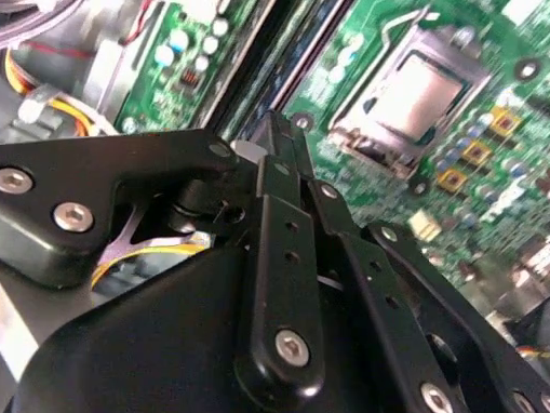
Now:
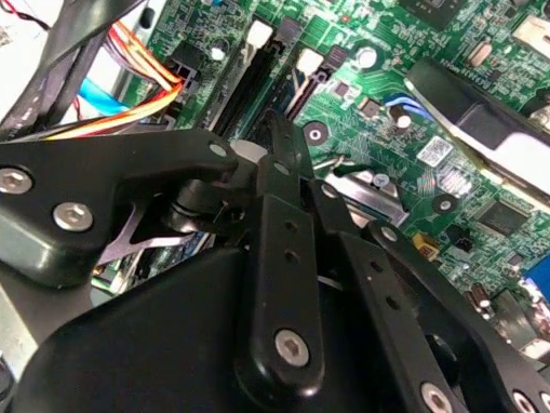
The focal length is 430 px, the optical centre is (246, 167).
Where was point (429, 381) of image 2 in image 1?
on the gripper
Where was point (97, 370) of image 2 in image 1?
on the gripper
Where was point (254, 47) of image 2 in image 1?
out of view
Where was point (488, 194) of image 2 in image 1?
out of view
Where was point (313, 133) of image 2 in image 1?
out of view
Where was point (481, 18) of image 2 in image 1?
out of view
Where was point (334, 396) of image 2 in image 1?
on the gripper
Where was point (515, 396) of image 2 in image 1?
on the gripper
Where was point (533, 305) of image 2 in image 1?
out of view
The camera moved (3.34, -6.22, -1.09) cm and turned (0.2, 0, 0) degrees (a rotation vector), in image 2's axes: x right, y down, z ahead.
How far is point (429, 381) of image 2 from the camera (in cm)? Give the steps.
In image 1: it moves with the camera, so can't triangulate
Estimated depth ≈ 7.1 cm
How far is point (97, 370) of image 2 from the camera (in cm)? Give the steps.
In image 1: it moves with the camera, so can't triangulate
Estimated depth ≈ 5.6 cm
